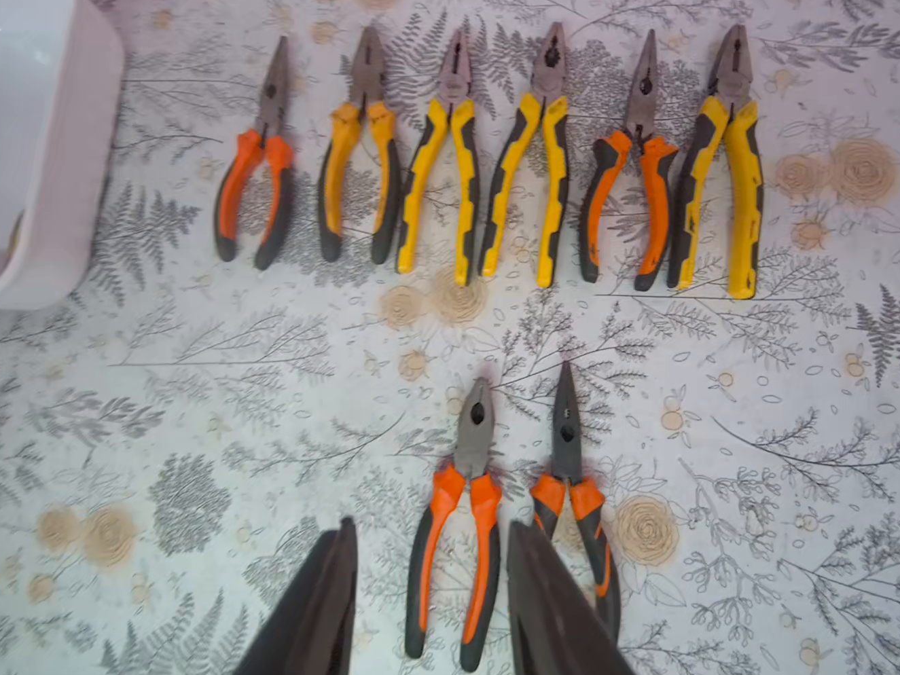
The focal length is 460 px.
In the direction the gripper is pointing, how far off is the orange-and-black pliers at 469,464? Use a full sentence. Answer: Moving straight along its axis, the tool tip reaches the level of the orange-and-black pliers at 469,464 after 154mm.
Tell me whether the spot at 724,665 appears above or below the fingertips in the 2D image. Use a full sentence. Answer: The spot at 724,665 appears below the fingertips in the 2D image.
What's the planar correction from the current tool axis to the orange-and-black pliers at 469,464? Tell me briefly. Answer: You'd move 26mm to the right and 130mm down.
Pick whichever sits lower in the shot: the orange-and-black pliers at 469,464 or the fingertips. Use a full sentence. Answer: The fingertips are lower in the shot.
